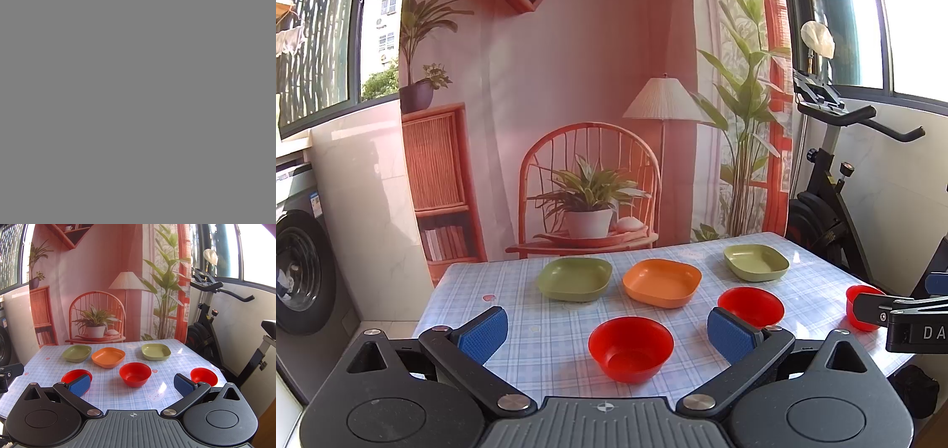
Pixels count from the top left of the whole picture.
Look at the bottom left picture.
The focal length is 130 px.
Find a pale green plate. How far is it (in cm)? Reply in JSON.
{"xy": [156, 352], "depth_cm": 70.0}
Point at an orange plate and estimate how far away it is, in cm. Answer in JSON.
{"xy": [108, 357], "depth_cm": 64.6}
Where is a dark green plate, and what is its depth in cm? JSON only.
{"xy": [77, 353], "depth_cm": 66.8}
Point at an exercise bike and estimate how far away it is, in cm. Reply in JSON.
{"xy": [207, 327], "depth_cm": 89.5}
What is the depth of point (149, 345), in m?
0.72
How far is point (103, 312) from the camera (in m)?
0.87
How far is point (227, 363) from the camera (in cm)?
94.3
